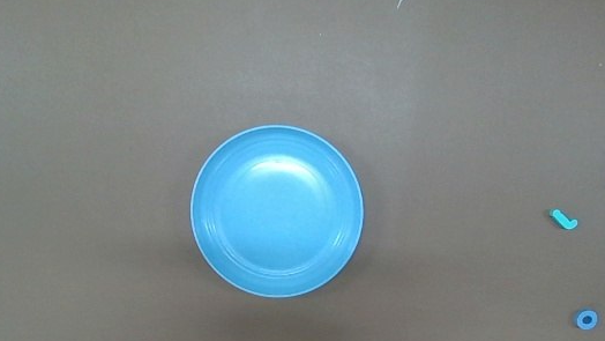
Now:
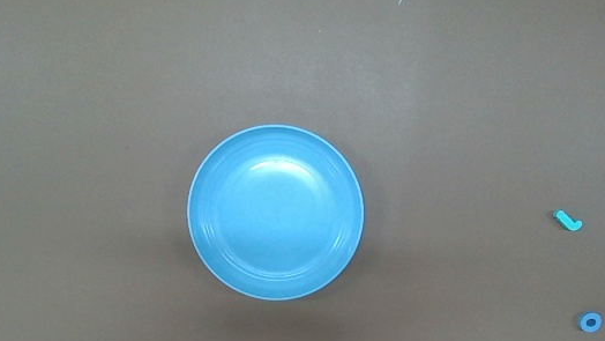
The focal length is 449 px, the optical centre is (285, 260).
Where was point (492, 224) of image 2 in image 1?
[489, 223]
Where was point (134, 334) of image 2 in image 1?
[137, 331]
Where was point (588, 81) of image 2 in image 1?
[582, 83]
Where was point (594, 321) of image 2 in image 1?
[590, 319]
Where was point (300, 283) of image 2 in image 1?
[301, 281]
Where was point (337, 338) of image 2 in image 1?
[337, 335]
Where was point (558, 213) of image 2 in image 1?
[554, 212]
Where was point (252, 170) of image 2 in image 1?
[254, 170]
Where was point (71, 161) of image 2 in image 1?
[76, 161]
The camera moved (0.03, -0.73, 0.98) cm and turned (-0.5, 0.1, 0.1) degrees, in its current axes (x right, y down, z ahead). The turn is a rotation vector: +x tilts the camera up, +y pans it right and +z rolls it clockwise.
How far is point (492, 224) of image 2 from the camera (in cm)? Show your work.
Match in image 1: (489, 223)
Lens distortion: small
Corrected for the turn = (489, 223) rotated by (0.5, -0.1, -0.1) degrees = (488, 219)
Parallax in y = 219 − 224 = -5 px, too small to triangulate
Estimated depth ≈ 52.0 cm
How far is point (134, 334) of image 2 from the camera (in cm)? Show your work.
Match in image 1: (137, 331)
Lens distortion: small
Corrected for the turn = (137, 331) rotated by (0.5, -0.1, -0.1) degrees = (136, 327)
Parallax in y = 327 − 334 = -7 px, too small to triangulate
Estimated depth ≈ 56.5 cm
